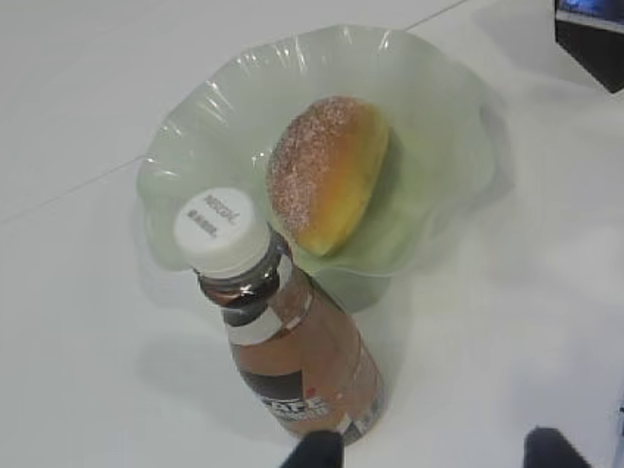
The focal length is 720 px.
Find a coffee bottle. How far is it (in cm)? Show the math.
Position in the image: (303, 358)
Endpoints: (232, 354), (317, 284)
Size in the image = √((317 − 232)² + (354 − 284)²) = 110 px
Physical size ≈ 4.8 cm
Distance = focal length × physical size ÷ size in the image = 720 × 4.8 ÷ 110 = 31.4 cm
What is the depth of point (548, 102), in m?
0.493
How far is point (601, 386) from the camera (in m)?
0.375
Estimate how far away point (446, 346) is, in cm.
40.5
